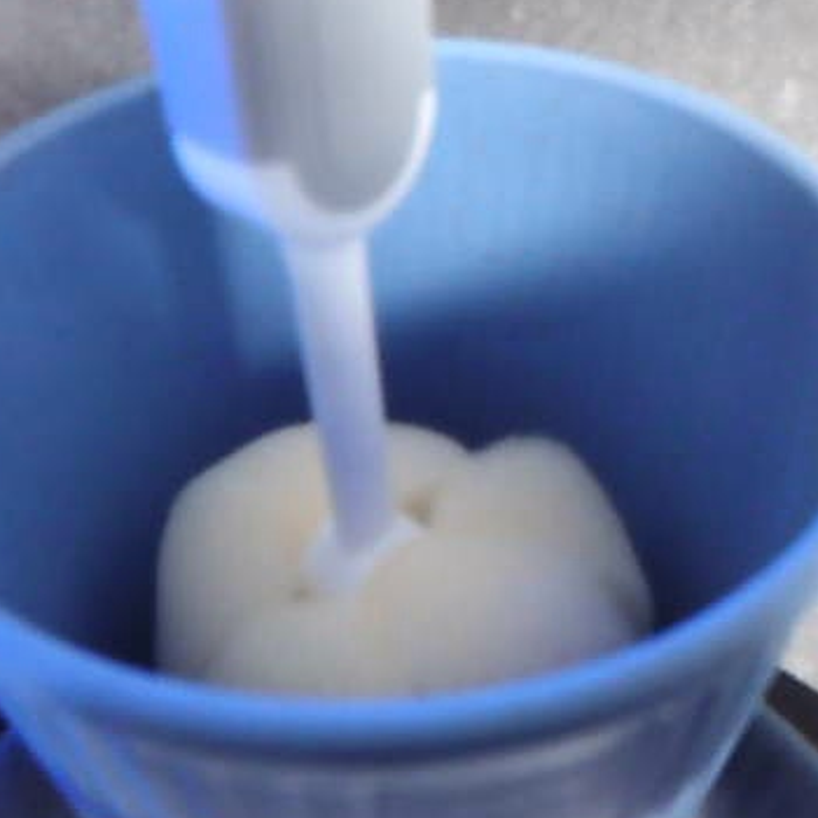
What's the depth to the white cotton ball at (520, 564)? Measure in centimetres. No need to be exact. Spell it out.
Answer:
eleven centimetres
